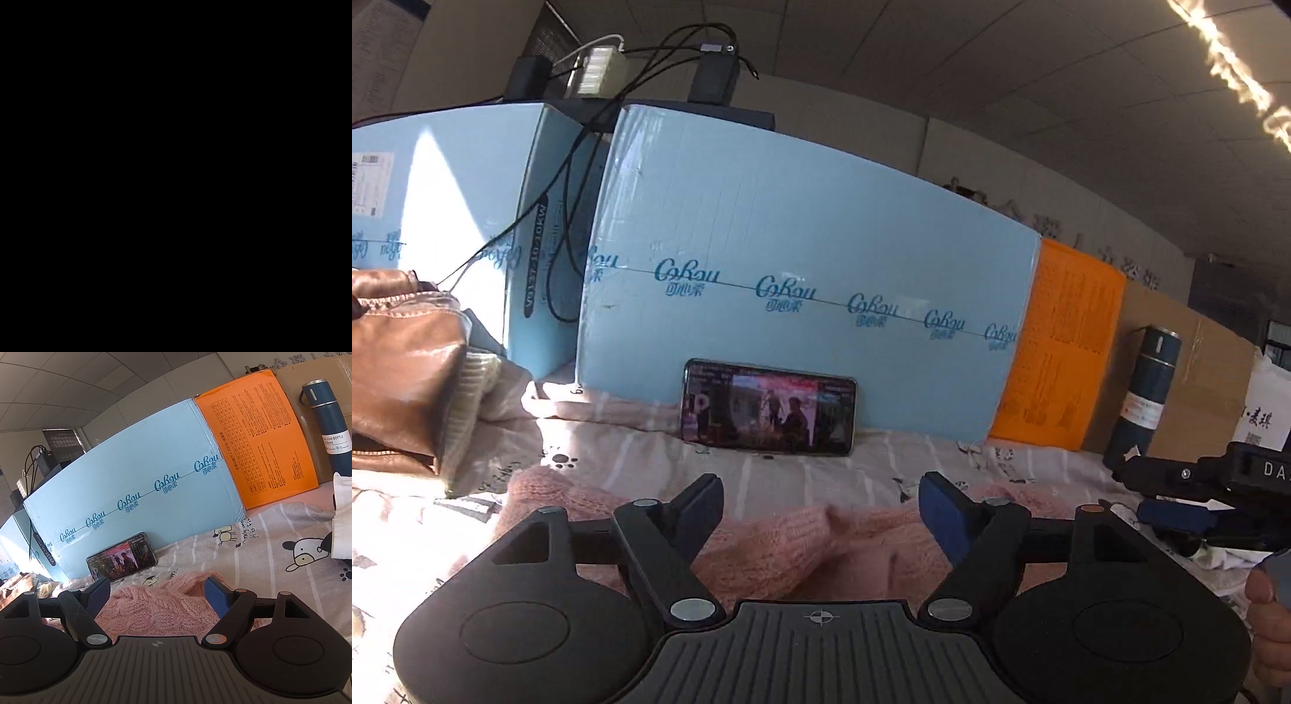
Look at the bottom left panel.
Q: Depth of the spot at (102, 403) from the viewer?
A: ~3252mm
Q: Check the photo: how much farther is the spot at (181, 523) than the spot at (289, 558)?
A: ~197mm
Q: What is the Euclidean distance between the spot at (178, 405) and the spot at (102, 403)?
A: ~3940mm
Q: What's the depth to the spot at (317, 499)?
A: ~337mm
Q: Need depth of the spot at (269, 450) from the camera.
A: ~383mm
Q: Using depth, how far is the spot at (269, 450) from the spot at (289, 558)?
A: ~269mm
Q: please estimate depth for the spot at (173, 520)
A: ~414mm
